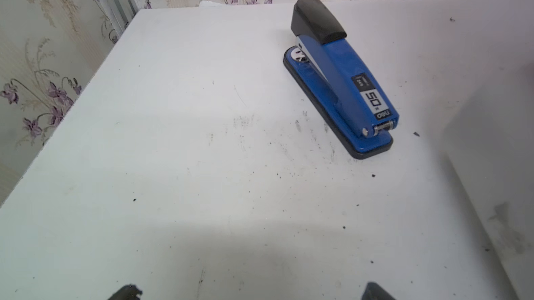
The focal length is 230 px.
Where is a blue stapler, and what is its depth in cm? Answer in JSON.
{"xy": [332, 74], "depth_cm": 19.1}
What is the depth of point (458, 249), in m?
0.145
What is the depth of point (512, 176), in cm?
12.8
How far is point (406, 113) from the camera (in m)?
0.209
